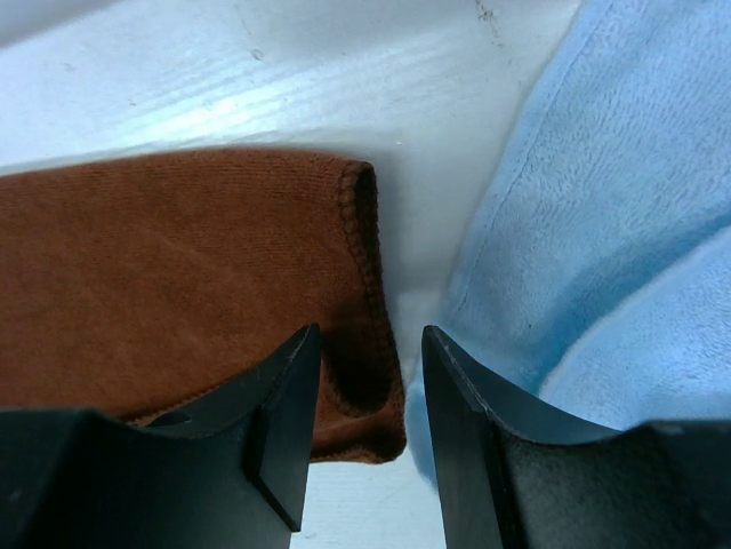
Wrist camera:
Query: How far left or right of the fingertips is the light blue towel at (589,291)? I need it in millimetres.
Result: Right by 66 millimetres
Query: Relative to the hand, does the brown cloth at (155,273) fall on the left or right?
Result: Left
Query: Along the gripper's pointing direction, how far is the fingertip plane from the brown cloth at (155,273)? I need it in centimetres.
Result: Approx. 3.0 centimetres
